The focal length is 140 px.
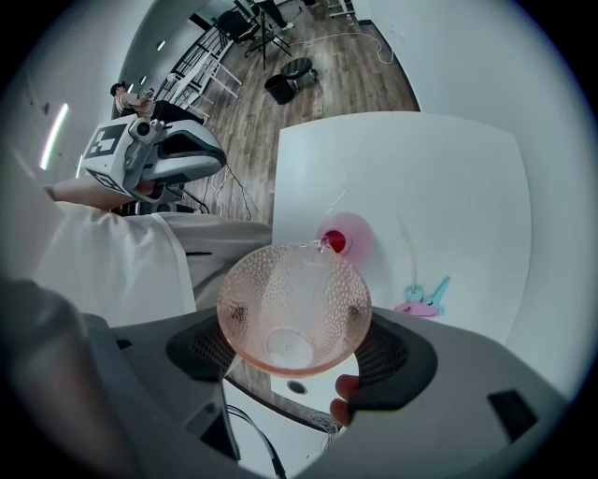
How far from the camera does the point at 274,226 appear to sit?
0.342 meters

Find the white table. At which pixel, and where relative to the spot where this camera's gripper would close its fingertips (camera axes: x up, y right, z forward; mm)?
[421,178], offset (166, 248, 102)

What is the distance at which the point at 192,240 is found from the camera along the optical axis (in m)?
0.286

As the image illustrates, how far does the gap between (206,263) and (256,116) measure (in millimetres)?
1937

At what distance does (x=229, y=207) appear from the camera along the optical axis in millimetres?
1530

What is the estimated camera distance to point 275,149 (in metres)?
1.298

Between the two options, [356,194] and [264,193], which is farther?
[264,193]

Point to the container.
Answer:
(348, 237)

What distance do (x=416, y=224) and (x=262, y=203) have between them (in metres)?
1.297

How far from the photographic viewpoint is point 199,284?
0.257 metres

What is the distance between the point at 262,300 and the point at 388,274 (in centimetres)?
25.7

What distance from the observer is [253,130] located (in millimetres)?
1424

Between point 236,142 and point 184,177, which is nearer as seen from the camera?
point 184,177

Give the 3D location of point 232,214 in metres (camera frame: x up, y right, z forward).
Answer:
(0.255, -0.714, 1.504)

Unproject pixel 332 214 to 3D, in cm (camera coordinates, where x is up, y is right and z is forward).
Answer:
(4.7, 7.4, 28.4)

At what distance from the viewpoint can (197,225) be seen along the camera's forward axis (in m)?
0.320

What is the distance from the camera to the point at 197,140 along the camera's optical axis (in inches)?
5.31

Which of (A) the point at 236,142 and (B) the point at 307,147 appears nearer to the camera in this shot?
(B) the point at 307,147

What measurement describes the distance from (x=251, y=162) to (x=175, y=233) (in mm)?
1437
